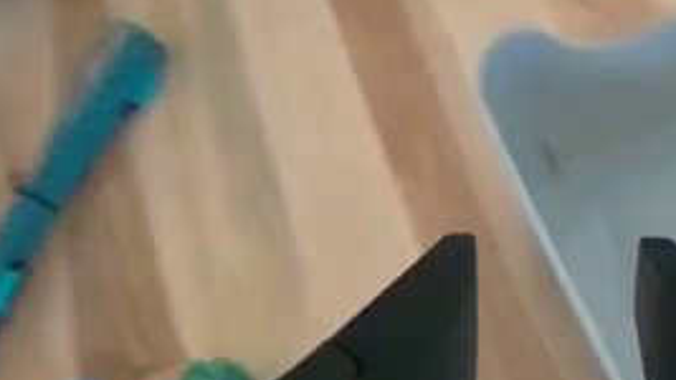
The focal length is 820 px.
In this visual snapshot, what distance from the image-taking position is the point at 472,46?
1.115 ft

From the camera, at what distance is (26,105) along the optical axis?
0.40 metres

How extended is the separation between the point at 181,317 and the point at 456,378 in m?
0.25

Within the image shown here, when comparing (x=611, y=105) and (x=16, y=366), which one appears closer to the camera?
(x=611, y=105)

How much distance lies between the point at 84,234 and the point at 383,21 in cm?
14.9

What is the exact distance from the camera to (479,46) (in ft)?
1.11

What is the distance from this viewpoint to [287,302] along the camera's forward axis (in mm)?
307

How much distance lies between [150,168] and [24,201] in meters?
0.05

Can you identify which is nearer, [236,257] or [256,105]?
[236,257]

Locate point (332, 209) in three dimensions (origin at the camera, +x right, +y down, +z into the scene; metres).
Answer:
(-0.001, 0.007, 0.321)

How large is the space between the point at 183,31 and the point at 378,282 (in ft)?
0.54

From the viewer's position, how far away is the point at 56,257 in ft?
1.15

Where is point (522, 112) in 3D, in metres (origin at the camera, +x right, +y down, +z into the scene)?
(0.059, -0.024, 0.256)

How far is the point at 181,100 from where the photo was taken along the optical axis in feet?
1.22

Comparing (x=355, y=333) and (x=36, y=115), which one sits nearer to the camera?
(x=355, y=333)

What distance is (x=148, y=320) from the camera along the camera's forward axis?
32.2cm

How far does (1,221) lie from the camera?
346mm

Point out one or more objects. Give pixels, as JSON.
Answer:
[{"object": "teal cable", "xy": [36, 216]}]
